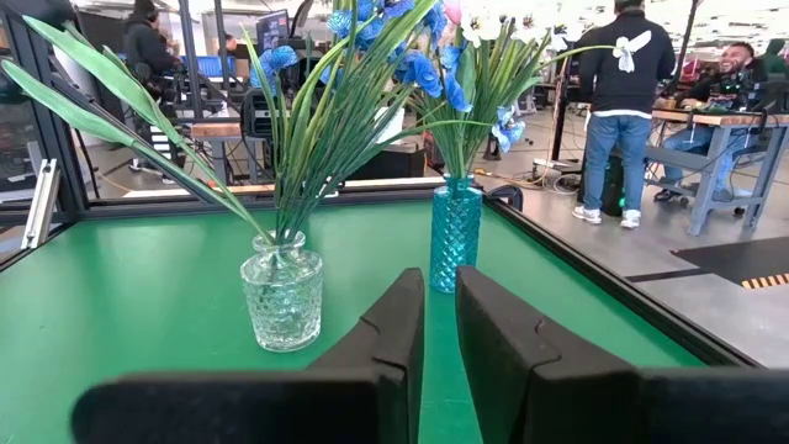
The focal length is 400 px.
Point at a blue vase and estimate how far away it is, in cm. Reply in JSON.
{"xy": [456, 197], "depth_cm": 41.9}
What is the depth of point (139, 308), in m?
0.421
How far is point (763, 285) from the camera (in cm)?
217.0
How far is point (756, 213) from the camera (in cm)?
297.9
